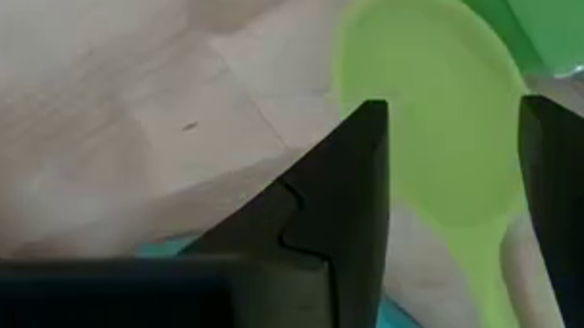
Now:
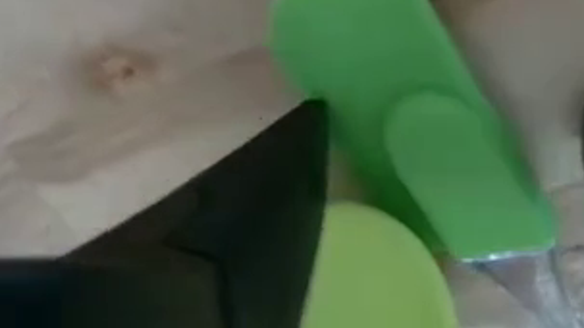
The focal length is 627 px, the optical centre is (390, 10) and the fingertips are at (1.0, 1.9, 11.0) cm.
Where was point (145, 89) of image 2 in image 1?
out of view
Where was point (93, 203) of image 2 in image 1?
[250, 50]
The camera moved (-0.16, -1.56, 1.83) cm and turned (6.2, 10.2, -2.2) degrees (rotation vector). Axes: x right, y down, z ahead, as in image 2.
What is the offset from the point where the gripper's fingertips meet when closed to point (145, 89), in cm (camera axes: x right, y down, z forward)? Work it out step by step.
In image 1: out of view, so can't triangulate
Estimated depth ≈ 11.3 cm
Right of the camera = (x − centre x) × depth ÷ focal length = (145 − 390) × 11.3 ÷ 627 = -4.4 cm
Down from the camera = (y − centre y) × depth ÷ focal length = (89 − 10) × 11.3 ÷ 627 = 1.4 cm
Offset = (right, down, depth) − fingertips = (-4.4, 1.4, 11.3) − (1.0, 1.9, 11.0) = (-5.4, -0.5, 0.3) cm
Between the fingers? no
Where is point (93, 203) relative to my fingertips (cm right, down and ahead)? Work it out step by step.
In image 1: (250, 50)
Lens distortion: small
Corrected for the turn = (250, 50) rotated by (-6.2, -10.2, 2.2) degrees = (121, 115)
Disparity in y = 115 − 203 = -88 px
Pixels from centre = 115 − 10 = 105 px
Depth = (focal length × move down − pixels from centre × move ahead) ÷ disparity = (627 × (-1.56) − 105 × 1.83) ÷ (-88) = (-978.12 − 192.15) ÷ (-88) = -1170.27 ÷ (-88) = 13.3 cm
Right of the camera = (x − centre x) × depth ÷ focal length = (93 − 390) × 13.3 ÷ 627 = -6.3 cm
Down from the camera = (y − centre y) × depth ÷ focal length = (203 − 10) × 13.3 ÷ 627 = 4.1 cm
Offset = (right, down, depth) − fingertips = (-6.3, 4.1, 13.3) − (1.0, 1.9, 11.0) = (-7.3, 2.2, 2.3) cm
Between the fingers? no
